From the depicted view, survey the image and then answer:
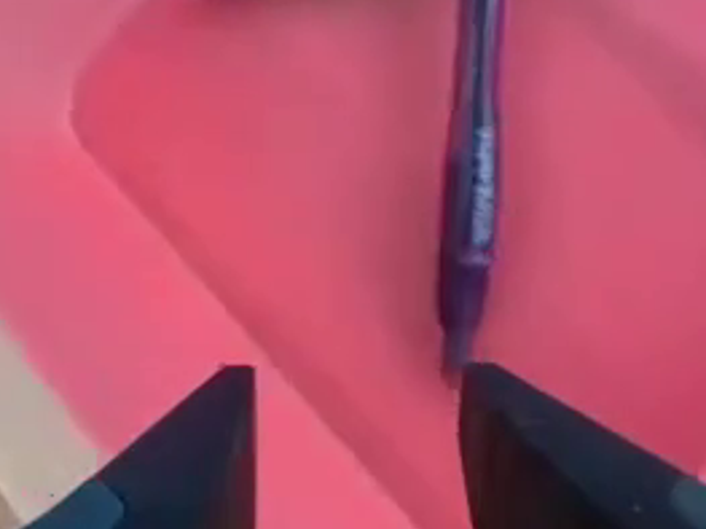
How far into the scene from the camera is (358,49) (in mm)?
194

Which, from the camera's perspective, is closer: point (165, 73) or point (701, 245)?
point (701, 245)

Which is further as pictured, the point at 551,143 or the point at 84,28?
the point at 84,28

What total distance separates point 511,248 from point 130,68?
99 mm

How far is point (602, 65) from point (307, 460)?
0.105 metres

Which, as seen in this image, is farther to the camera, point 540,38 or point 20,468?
point 20,468

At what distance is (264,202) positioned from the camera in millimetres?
199

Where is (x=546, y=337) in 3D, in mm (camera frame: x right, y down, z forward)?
(39, 15, 185)

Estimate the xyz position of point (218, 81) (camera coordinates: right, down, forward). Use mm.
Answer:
(-32, -43, 201)

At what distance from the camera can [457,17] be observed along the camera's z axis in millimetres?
184

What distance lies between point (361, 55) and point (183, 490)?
0.139 m

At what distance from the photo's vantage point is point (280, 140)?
19.8 cm

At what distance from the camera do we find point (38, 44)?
0.212 m

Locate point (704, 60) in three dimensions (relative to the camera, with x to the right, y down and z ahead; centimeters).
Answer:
(6.9, -4.0, 17.7)

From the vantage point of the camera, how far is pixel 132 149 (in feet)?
0.677

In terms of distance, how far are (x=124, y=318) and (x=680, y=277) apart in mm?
123

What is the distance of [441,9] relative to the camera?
189 mm

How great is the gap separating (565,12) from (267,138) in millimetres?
69

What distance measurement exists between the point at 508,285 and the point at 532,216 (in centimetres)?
1.5

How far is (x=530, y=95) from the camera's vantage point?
0.185 m

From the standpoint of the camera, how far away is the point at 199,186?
7.97 inches
